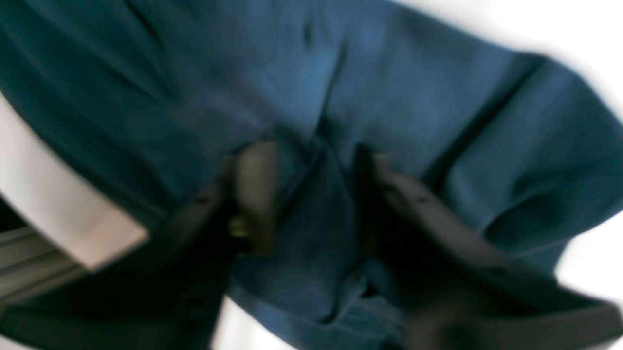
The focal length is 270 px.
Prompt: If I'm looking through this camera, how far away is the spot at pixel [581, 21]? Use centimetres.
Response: Maybe 13.8 centimetres.

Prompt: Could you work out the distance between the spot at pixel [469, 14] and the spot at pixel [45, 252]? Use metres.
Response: Looks like 0.364 metres.

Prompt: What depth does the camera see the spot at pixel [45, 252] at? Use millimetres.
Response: Depth: 227 millimetres.

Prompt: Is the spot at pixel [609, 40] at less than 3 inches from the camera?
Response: no

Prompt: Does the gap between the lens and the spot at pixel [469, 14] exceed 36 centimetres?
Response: no

